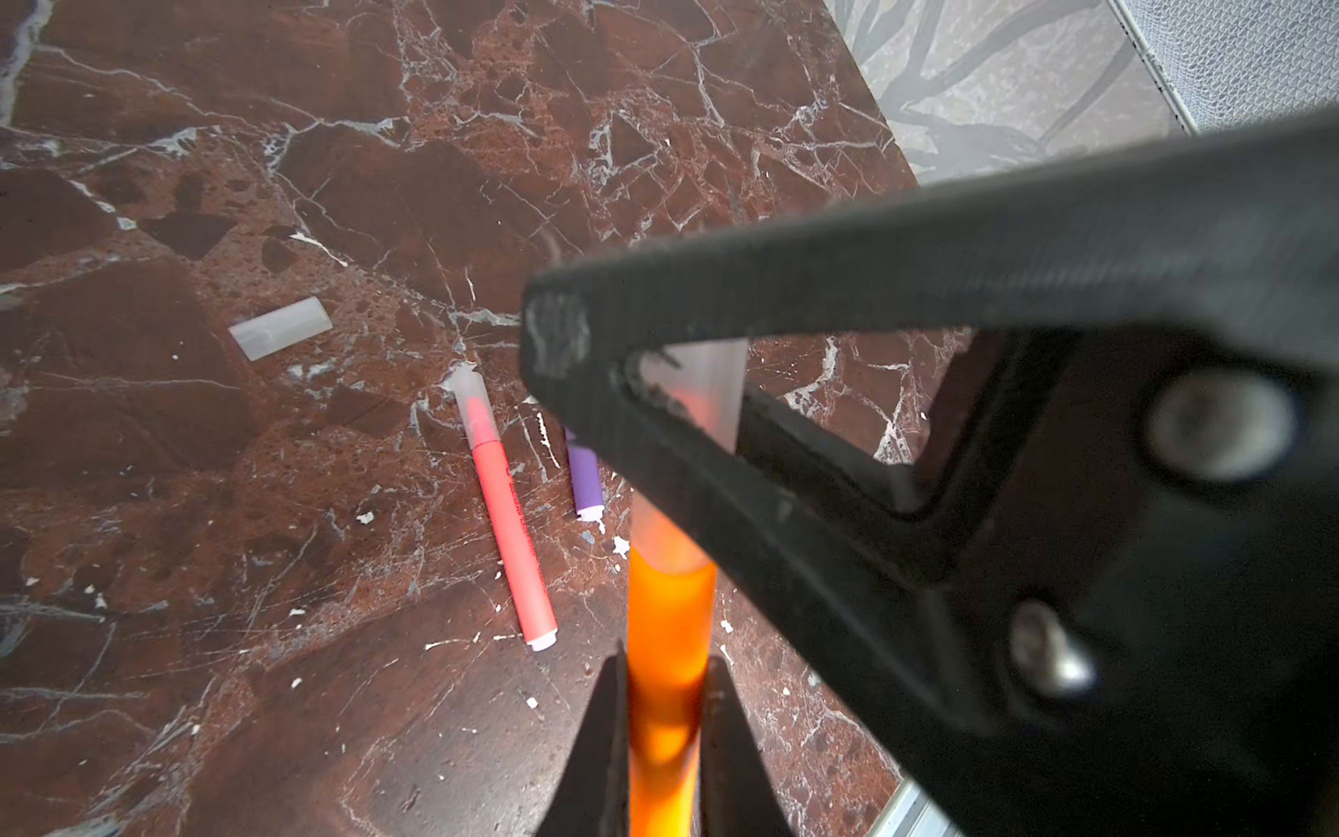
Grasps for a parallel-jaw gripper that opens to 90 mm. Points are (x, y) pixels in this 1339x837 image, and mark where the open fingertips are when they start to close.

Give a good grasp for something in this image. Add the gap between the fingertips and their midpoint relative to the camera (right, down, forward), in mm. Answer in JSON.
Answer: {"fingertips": [[462, 517], [534, 492]], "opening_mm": 37, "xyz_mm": [-87, 43, 244]}

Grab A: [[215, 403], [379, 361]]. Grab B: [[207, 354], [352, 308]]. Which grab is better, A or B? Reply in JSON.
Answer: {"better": "B", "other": "misses"}

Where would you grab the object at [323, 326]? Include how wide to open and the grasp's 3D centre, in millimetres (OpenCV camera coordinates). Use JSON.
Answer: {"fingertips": [[179, 380], [369, 290]], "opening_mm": 83, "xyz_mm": [-181, -38, 222]}

